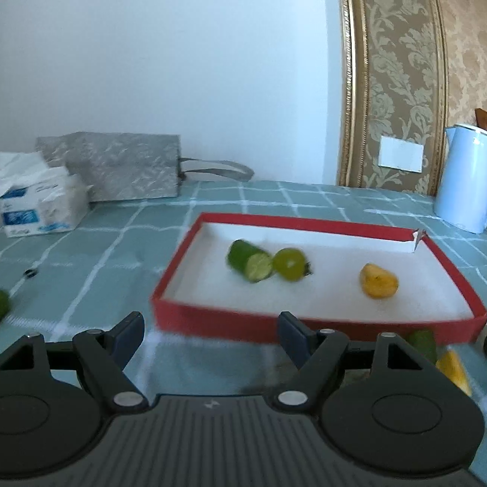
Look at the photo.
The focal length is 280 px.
If you number the objects in this photo along a horizontal line so that the tissue pack gets a larger number than the round green fruit located at (290,264), do you start counting from the right or left?

right

A point further along the ray from the tissue pack past the round green fruit located at (290,264) lies on which side of the round green fruit located at (290,264), right or left?

right

Claim one says the tissue pack is the smaller object; claim two says the round green fruit located at (290,264) is the smaller object. Which is wrong, claim one or claim two?

claim one

If an opening were sized for the tissue pack but the round green fruit located at (290,264) needed to pass through, would it be too wide or too narrow?

too wide

